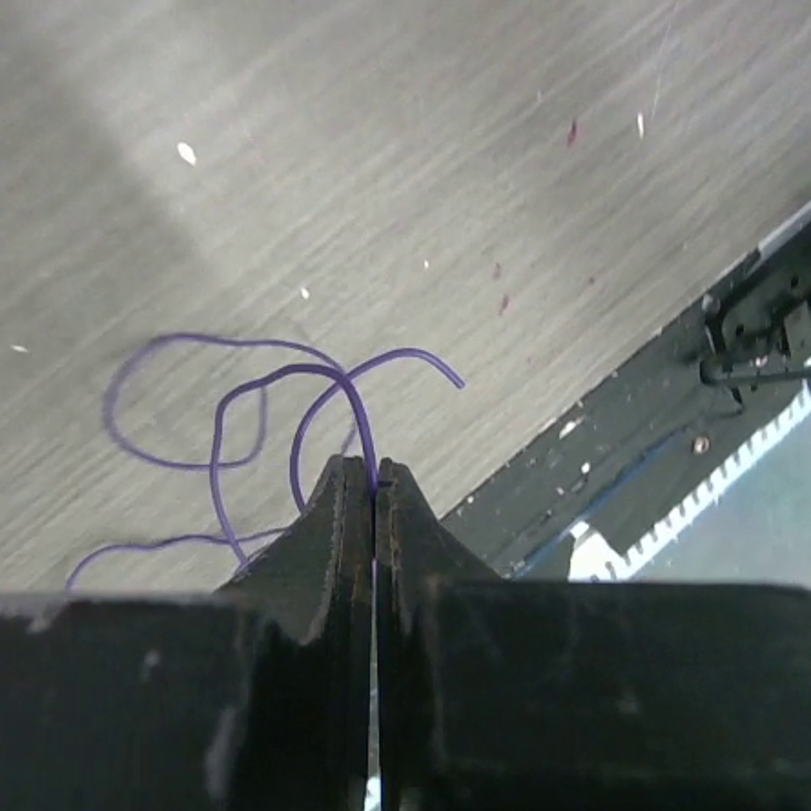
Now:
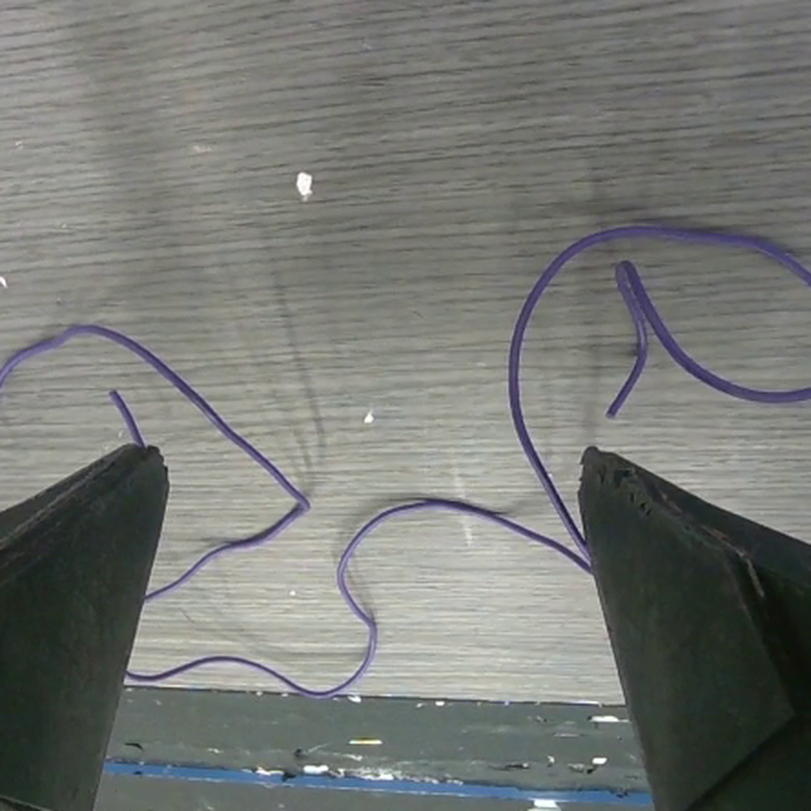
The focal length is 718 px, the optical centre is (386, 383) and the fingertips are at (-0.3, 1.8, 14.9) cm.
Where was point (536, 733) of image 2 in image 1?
[539, 476]
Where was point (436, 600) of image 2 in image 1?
[418, 408]
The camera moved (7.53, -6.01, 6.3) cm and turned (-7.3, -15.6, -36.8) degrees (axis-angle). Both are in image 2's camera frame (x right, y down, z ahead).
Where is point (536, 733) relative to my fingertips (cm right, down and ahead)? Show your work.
Same point in image 1: (539, 476)
Lens distortion: small
With the camera's turn undone = (539, 476) rotated by (7.3, 15.6, 36.8) degrees = (676, 535)
Parallax in y = 535 - 733 = -198 px
Pixels from centre = 535 - 383 = 152 px
Depth = (focal length * move down - pixels from centre * move ahead) / parallax = (718 * (-6.01) - 152 * 6.3) / (-198) = (-4315.18 - 957.6) / (-198) = -5272.78 / (-198) = 26.6 cm
Right of the camera: about 5.6 cm
Down from the camera: about 13.2 cm
Offset = (right, down, depth) - fingertips = (5.6, 13.2, 26.6) - (-0.3, 1.8, 14.9) = (5.9, 11.4, 11.7) cm
Between the fingers? no
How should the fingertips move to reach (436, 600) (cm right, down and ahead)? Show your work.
Same point in image 1: (418, 408)
Lens distortion: small
With the camera's turn undone = (418, 408) rotated by (7.3, 15.6, 36.8) degrees = (614, 399)
Parallax in y = 399 - 600 = -201 px
Pixels from centre = 399 - 383 = 16 px
Depth = (focal length * move down - pixels from centre * move ahead) / parallax = (718 * (-6.01) - 16 * 6.3) / (-201) = (-4315.18 - 100.8) / (-201) = -4415.98 / (-201) = 22.0 cm
Right of the camera = (x - centre x) * depth / focal length = (436 - 386) * 22.0 / 718 = 1.5 cm
Down from the camera = (y - centre y) * depth / focal length = (600 - 383) * 22.0 / 718 = 6.6 cm
Offset = (right, down, depth) - fingertips = (1.5, 6.6, 22.0) - (-0.3, 1.8, 14.9) = (1.8, 4.8, 7.1) cm
Between the fingers? no
